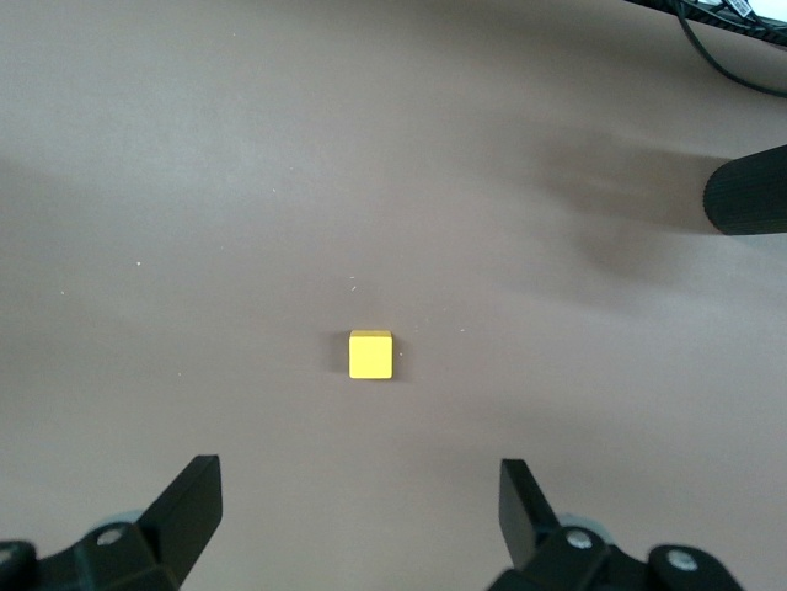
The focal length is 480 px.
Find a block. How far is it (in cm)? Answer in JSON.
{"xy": [371, 355], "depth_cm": 55.5}
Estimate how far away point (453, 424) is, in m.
0.618
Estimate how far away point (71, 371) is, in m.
0.598
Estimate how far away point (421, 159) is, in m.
0.591
